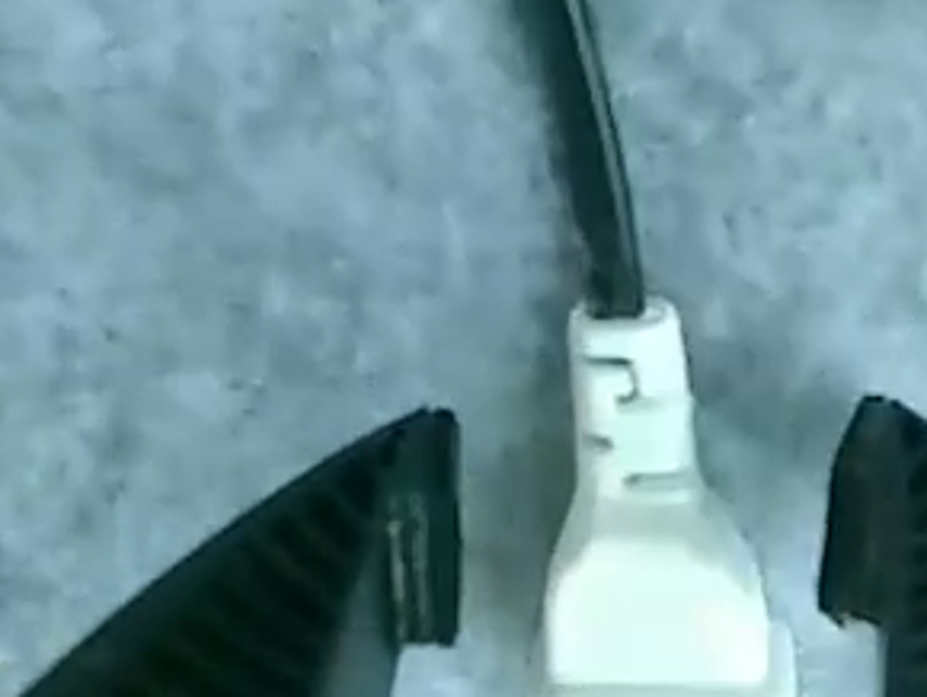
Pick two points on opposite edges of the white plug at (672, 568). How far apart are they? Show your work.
True size: about 1.8 cm
Edge pixels: (553, 557), (760, 577)
Apparent size = sqrt((760 - 553)^2 + (577 - 557)^2) = 208 px
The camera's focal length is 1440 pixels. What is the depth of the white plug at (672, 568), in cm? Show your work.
Depth = focal length * true size / apparent size = 1440 * 1.8 / 208 = 12.5 cm
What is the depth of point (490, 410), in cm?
13.2
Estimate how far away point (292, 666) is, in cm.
9.3
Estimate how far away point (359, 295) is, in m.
0.127
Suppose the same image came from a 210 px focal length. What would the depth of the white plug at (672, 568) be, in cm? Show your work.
Depth = focal length * true size / apparent size = 210 * 1.8 / 208 = 1.8 cm
